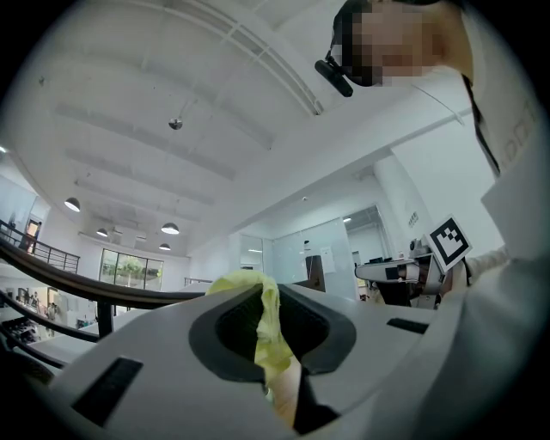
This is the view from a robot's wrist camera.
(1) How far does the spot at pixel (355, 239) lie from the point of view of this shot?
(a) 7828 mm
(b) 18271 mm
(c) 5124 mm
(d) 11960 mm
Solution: c
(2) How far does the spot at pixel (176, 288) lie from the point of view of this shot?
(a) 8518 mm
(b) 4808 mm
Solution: b
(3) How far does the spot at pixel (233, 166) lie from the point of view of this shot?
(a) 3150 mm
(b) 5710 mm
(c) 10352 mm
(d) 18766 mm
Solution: a
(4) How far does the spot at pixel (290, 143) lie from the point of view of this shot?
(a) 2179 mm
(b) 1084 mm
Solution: a
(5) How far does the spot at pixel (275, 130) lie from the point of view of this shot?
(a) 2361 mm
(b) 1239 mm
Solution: a
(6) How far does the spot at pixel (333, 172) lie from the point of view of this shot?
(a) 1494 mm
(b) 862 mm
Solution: a
